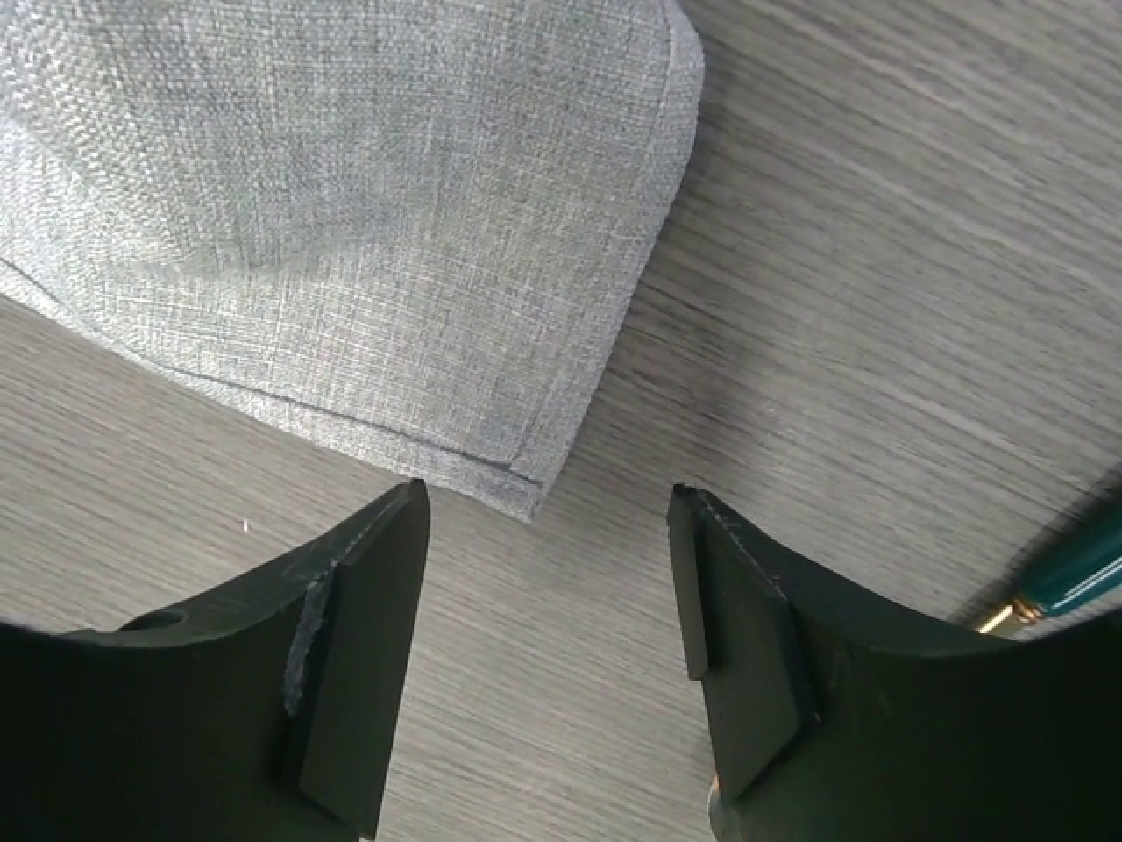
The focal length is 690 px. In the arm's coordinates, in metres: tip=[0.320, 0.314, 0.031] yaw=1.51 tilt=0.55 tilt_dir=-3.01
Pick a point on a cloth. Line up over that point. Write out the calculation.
Cloth: at (369, 220)
Spot straight below the gripper: (558, 479)
Offset right in the picture ≈ -0.033 m
Offset up in the picture ≈ 0.059 m
Picture right, in the arm's axes = (cos(yaw), sin(yaw)) = (cos(1.51), sin(1.51)) = (0.061, 0.998)
Picture up, in the arm's axes = (-sin(yaw), cos(yaw)) = (-0.998, 0.061)
Move = offset right × picture right + offset up × picture up = -0.033 × (0.061, 0.998) + 0.059 × (-0.998, 0.061) = (-0.061, -0.029) m
New position = tip + move = (0.320, 0.314) + (-0.061, -0.029) = (0.259, 0.285) m
Distance to move = √((-0.061)² + (-0.029)²) = 0.068 m
Lined up to begin with (within 0.02 m)? 0.068 ≥ 0.02, so no
